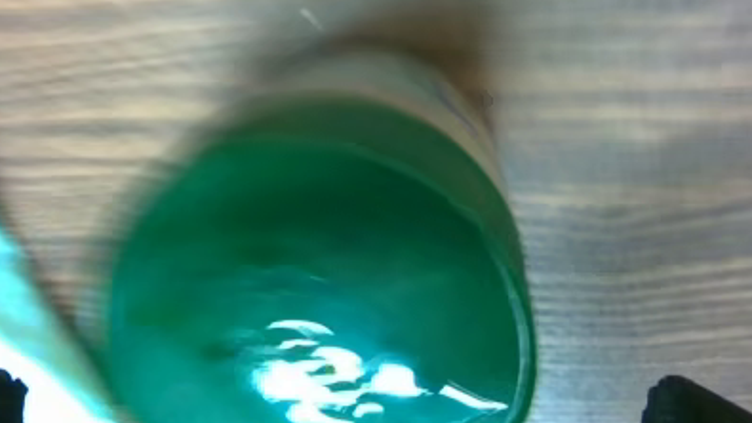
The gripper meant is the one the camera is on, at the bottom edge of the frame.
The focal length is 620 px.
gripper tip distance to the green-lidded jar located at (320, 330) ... 1.8 centimeters
